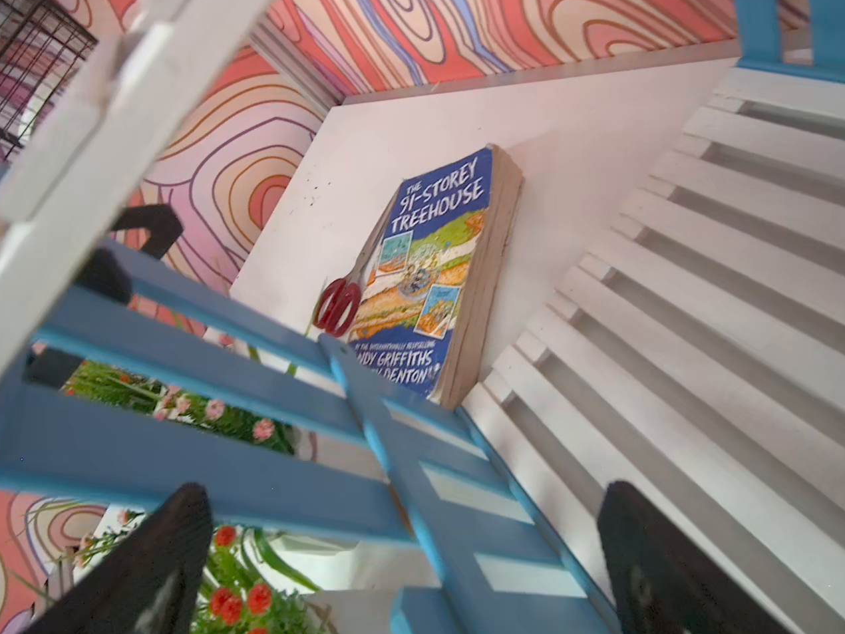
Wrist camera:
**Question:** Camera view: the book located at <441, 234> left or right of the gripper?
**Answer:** Right

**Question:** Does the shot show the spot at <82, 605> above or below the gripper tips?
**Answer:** Below

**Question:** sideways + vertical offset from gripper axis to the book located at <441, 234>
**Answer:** 24 millimeters right, 67 millimeters down

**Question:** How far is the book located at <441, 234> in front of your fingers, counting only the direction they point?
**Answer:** 280 millimeters

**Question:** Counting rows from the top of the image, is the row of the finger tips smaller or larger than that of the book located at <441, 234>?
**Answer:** Larger

